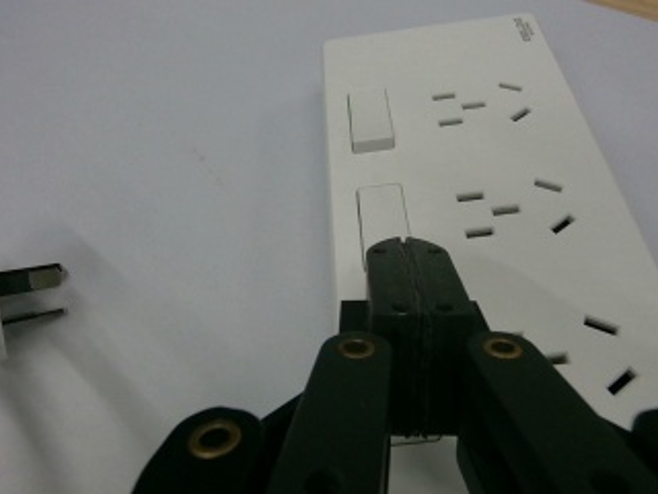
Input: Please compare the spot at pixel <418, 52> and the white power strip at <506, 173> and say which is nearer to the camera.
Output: white power strip at <506, 173>
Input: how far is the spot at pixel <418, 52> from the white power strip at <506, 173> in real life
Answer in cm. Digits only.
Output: 6.5
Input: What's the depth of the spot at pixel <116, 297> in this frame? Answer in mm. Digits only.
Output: 162
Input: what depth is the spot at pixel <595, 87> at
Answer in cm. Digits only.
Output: 17.6
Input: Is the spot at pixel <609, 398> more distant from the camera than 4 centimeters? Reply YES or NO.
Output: YES
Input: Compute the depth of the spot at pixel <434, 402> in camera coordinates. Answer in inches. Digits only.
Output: 3.0
